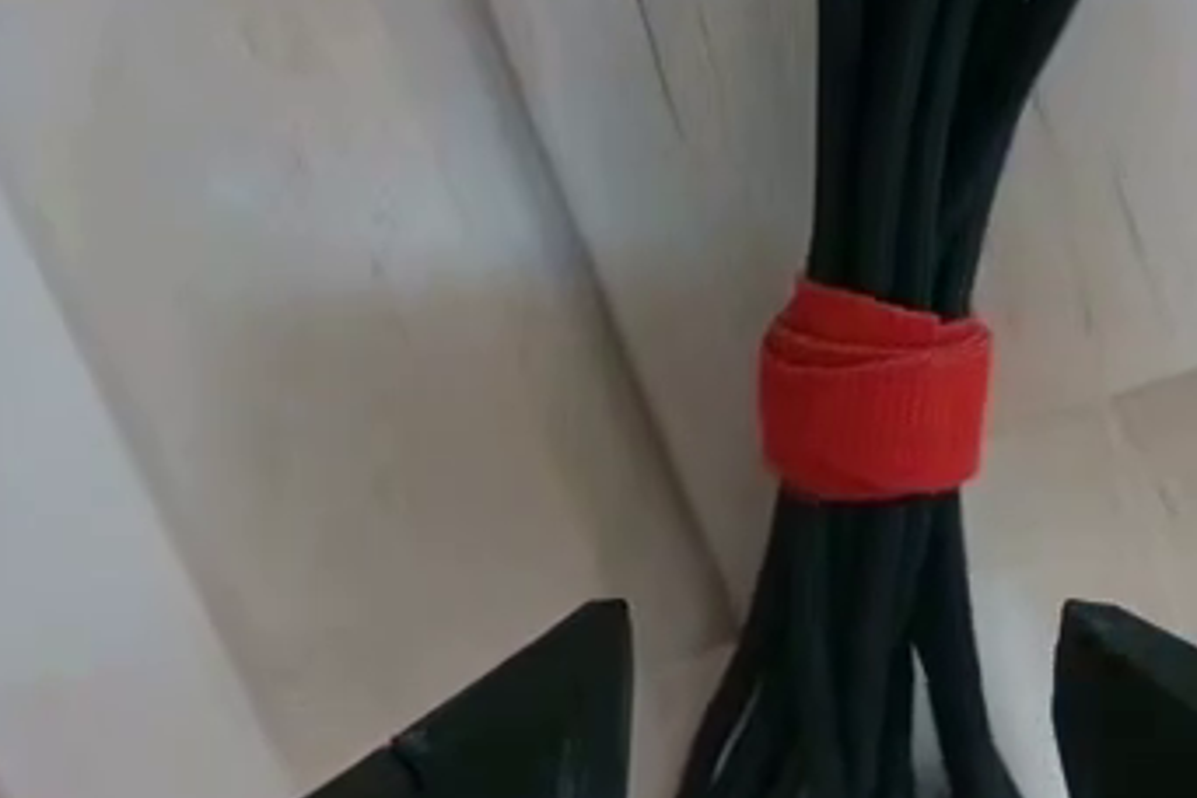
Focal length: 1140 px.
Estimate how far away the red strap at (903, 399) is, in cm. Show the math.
Physical size ≈ 2.1 cm
Edges: (762, 384), (985, 409)
Size in pixels = √((985 - 762)² + (409 - 384)²) = 224 px
Distance = focal length × physical size / size in pixels = 1140 × 2.1 / 224 = 10.7 cm
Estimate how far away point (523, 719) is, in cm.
7.8
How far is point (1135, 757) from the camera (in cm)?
8.8
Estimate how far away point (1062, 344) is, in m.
0.123
